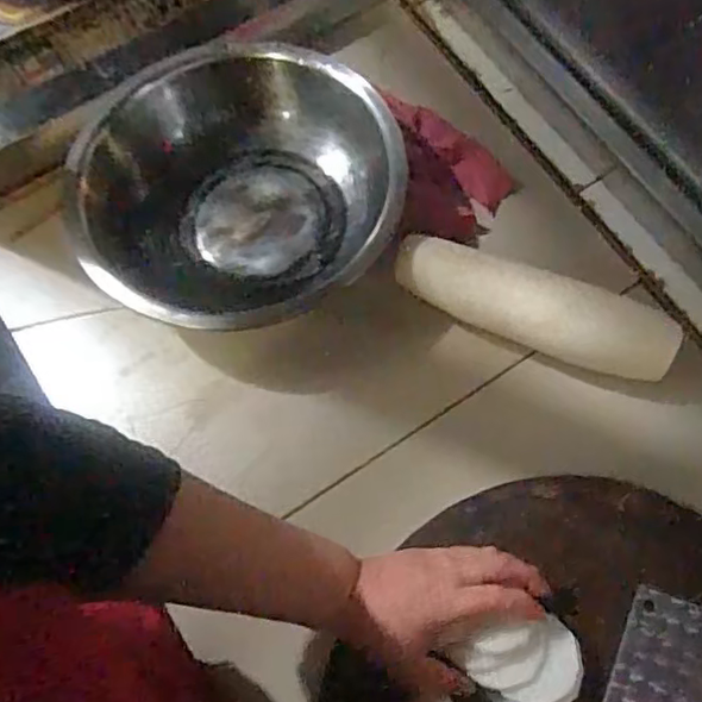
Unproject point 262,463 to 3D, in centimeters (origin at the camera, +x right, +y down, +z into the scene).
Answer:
(-7.1, 10.1, 63.7)

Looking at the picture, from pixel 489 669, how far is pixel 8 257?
22.86 inches

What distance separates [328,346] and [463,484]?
0.174 meters

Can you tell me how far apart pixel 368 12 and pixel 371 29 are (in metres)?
0.016

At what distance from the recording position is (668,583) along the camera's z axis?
0.500 meters

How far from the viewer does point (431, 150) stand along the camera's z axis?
2.273ft

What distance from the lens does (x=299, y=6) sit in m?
0.790

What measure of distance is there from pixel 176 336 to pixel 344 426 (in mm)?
171

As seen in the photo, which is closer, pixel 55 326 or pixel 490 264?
pixel 490 264

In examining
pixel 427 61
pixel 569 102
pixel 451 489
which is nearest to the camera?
pixel 451 489

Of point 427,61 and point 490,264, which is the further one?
point 427,61

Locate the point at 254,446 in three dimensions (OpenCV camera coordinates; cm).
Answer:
(-7.9, 8.7, 64.4)

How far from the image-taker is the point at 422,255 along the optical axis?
631mm

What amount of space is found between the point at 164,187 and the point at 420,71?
278mm

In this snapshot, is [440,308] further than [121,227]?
No

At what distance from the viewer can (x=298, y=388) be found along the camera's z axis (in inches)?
25.75

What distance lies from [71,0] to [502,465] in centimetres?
65.0

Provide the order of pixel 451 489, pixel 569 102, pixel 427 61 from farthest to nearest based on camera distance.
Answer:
1. pixel 427 61
2. pixel 569 102
3. pixel 451 489

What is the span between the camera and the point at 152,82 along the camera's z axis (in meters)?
0.701

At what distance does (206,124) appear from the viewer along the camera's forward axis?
2.399ft

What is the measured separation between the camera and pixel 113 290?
2.089 ft

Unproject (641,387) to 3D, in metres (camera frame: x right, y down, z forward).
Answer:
(0.260, 0.032, 0.590)

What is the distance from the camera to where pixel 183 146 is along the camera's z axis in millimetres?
730
